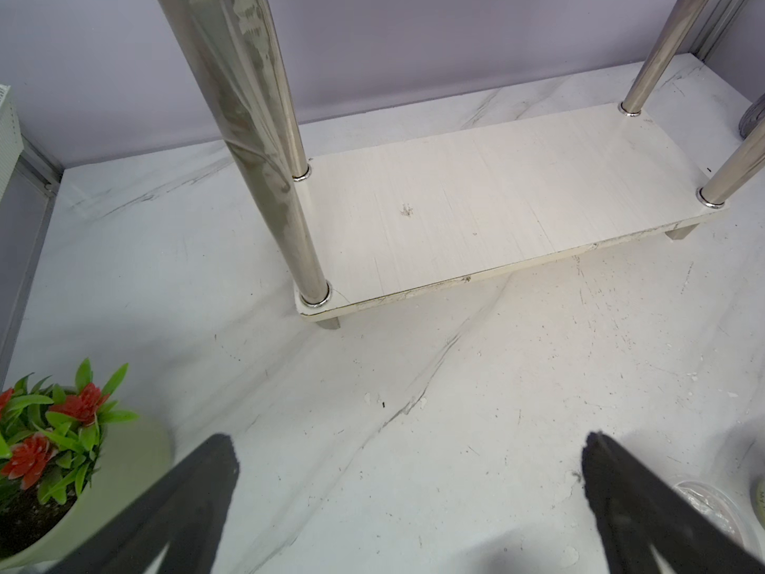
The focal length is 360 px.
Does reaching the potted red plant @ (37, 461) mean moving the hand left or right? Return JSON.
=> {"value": "left"}
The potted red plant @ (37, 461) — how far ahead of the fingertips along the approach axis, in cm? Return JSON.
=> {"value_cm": 7.9}
